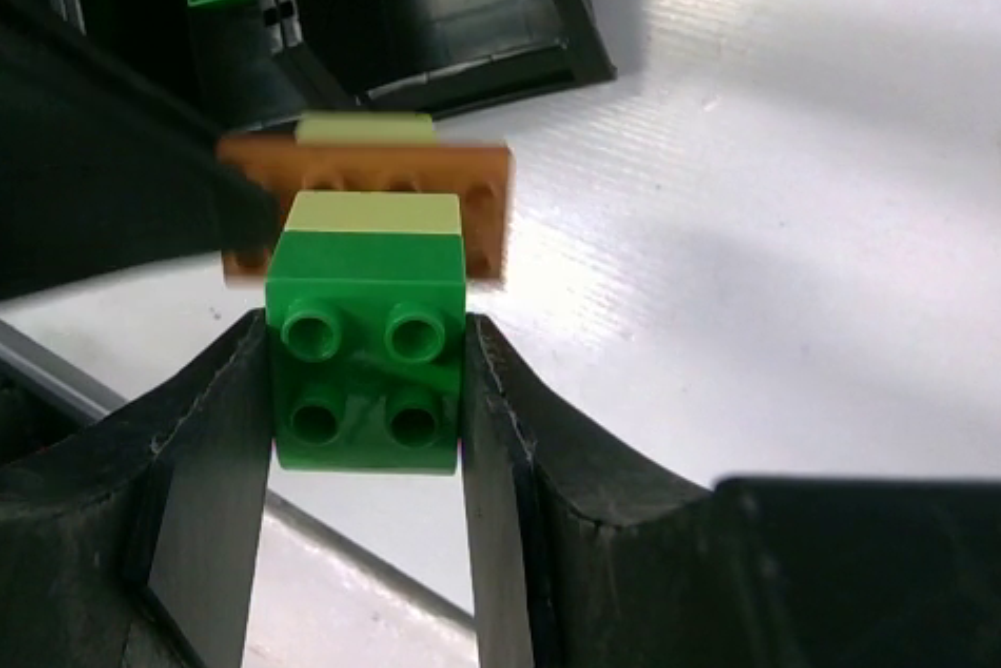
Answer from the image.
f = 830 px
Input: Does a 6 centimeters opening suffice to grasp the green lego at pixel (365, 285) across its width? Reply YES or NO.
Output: YES
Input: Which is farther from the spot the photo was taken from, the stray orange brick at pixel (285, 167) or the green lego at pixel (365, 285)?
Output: stray orange brick
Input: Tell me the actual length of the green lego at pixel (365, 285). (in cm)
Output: 5.1
